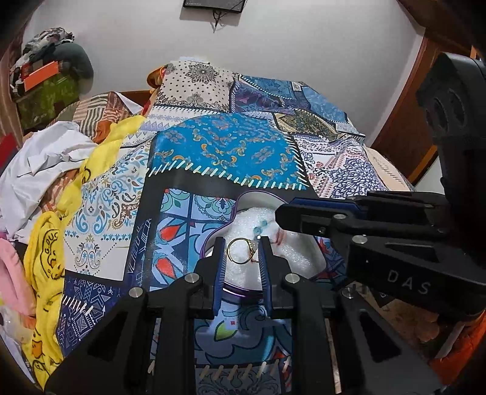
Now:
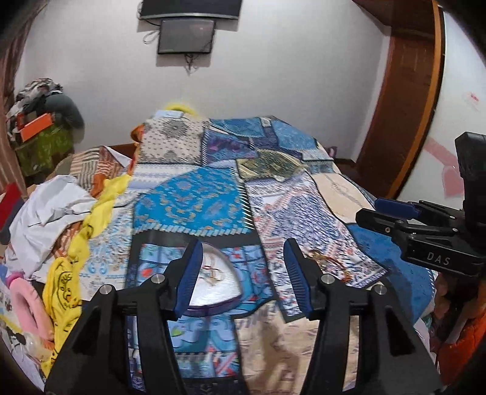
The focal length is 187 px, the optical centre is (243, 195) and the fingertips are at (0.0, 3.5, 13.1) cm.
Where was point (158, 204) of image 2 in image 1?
[188, 139]
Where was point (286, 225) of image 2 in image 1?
[351, 186]
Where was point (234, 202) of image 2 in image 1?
[285, 152]
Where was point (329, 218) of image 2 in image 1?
[385, 189]
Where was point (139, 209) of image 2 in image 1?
[161, 143]
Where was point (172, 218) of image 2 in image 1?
[208, 158]
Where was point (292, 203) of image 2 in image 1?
[350, 165]
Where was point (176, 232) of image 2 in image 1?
[213, 176]
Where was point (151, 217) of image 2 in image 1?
[179, 153]
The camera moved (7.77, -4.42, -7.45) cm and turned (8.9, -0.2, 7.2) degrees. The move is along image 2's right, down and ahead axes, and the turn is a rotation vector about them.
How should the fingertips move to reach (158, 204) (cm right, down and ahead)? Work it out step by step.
Same point in image 1: (188, 139)
Lens distortion: too large to triangulate
Estimated depth: about 31.6 cm
Right of the camera: about -15.6 cm
Down from the camera: about 1.6 cm
Offset = (right, down, depth) - fingertips = (-15.6, 1.6, 31.6) - (0.0, 3.5, 13.1) = (-15.6, -1.9, 18.5) cm
Between the fingers? no
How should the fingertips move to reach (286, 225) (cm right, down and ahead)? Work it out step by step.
Same point in image 1: (351, 186)
Lens distortion: too large to triangulate
Estimated depth: about 30.2 cm
Right of the camera: about 7.2 cm
Down from the camera: about 4.9 cm
Offset = (right, down, depth) - fingertips = (7.2, 4.9, 30.2) - (0.0, 3.5, 13.1) = (7.2, 1.4, 17.1) cm
Between the fingers? no
